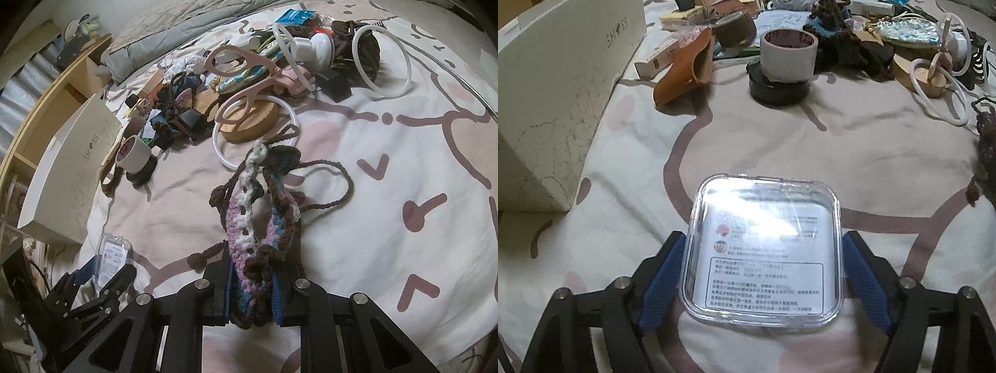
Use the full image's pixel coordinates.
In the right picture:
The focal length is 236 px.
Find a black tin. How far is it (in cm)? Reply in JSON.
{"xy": [779, 90], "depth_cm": 15.8}
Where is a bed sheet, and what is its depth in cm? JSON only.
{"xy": [861, 156], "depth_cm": 14.2}
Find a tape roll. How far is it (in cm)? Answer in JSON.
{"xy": [789, 54], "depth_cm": 14.3}
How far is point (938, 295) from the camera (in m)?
0.062
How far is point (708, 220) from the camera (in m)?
0.115
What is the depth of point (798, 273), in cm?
10.1
